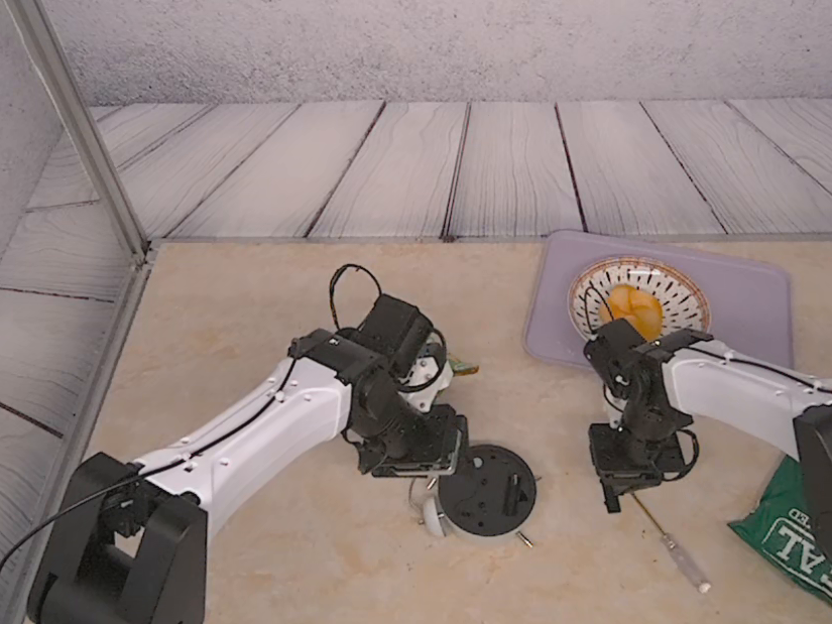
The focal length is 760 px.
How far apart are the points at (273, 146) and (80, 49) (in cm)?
27.8
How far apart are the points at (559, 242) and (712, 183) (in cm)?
25.4
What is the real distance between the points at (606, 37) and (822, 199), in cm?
47.8
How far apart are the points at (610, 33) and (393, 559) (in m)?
0.720
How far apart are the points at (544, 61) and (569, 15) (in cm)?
7.1
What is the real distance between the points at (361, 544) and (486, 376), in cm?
28.9
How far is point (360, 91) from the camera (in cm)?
106.7
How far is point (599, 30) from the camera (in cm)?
99.7
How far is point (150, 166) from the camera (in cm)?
116.0
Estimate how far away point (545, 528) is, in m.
0.926
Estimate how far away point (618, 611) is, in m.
0.861
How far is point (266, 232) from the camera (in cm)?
126.3
